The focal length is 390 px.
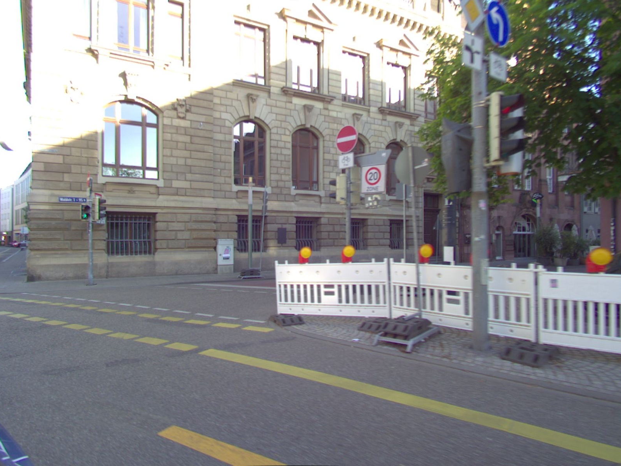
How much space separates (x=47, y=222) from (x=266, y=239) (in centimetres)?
941

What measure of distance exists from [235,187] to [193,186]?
2.08 meters

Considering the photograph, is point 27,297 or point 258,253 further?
point 258,253

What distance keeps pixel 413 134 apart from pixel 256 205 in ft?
45.2

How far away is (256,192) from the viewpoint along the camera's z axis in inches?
769

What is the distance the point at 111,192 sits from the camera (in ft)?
52.4

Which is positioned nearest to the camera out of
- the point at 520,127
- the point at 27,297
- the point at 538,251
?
the point at 520,127

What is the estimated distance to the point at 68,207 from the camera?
49.4ft

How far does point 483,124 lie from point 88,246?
15.4 meters

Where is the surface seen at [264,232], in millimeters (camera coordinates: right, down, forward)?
(-2432, -20, 20012)

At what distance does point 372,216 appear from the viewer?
23101 mm

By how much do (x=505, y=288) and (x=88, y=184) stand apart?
619 inches

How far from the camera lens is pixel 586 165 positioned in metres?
8.20

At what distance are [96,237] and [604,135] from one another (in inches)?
655

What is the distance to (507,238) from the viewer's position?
29.7 meters

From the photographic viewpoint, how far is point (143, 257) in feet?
53.7

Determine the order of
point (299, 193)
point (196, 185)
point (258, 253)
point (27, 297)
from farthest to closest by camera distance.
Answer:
point (299, 193), point (258, 253), point (196, 185), point (27, 297)

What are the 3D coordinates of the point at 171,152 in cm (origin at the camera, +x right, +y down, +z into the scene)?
(-625, -349, 1716)

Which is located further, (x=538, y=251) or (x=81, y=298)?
(x=538, y=251)

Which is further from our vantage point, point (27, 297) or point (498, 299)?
point (27, 297)

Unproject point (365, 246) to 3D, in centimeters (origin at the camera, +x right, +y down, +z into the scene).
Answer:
(323, 80, 2317)

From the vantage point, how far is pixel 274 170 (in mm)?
19963

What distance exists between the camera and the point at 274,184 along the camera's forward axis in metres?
20.0
